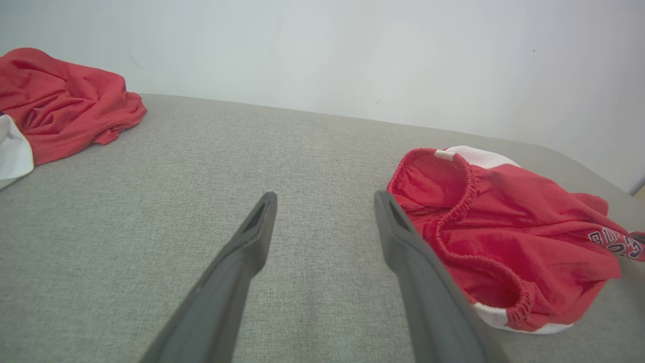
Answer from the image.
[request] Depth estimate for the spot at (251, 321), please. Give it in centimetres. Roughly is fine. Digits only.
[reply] 16
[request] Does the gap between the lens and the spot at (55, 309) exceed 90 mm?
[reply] yes
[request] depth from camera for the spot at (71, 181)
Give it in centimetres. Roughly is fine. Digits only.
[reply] 22
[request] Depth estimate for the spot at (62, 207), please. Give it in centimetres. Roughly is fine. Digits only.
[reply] 20
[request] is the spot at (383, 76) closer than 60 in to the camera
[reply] yes
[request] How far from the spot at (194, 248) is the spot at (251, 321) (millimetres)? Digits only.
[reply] 75
